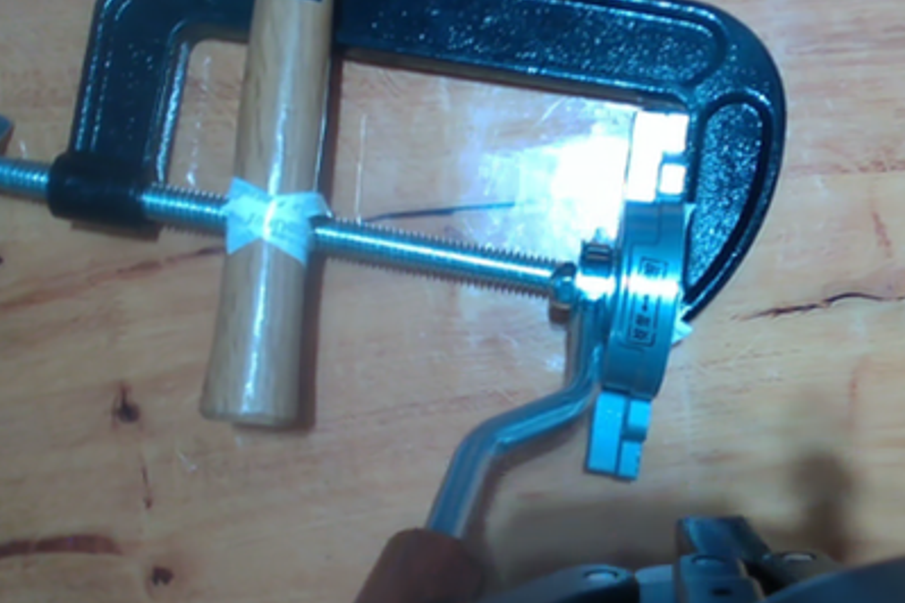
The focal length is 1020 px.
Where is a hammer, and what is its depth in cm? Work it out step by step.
Location: (250, 381)
Opposite edges: (236, 152), (319, 163)
Size in the image = √((319 - 236)² + (163 - 152)²) = 84 px
Real size ≈ 3.2 cm
Depth = focal length × real size / size in the image = 1020 × 3.2 / 84 = 38.9 cm
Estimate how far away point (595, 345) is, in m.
0.36
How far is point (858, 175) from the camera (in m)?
0.44
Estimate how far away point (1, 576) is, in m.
0.45
